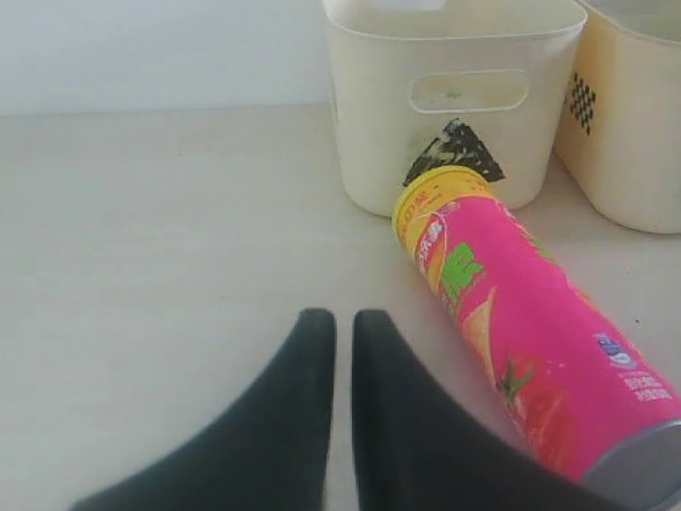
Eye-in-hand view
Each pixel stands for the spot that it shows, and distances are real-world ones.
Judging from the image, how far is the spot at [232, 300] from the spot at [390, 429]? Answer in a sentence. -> I'd say 35.5 cm.
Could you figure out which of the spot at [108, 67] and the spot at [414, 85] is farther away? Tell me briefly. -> Probably the spot at [108, 67].
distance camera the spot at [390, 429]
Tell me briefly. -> Somewhere near 7.6 cm.
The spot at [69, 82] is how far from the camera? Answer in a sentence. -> The depth is 63.3 cm.
